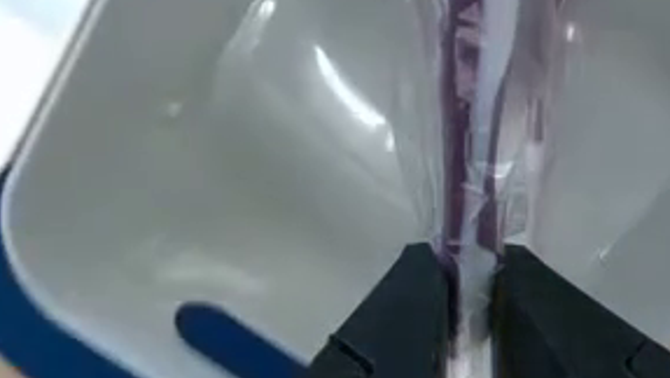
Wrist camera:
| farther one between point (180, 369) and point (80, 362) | Point (80, 362) |
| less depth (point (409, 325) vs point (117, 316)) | Point (409, 325) |
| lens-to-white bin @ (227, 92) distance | 21.9 centimetres |
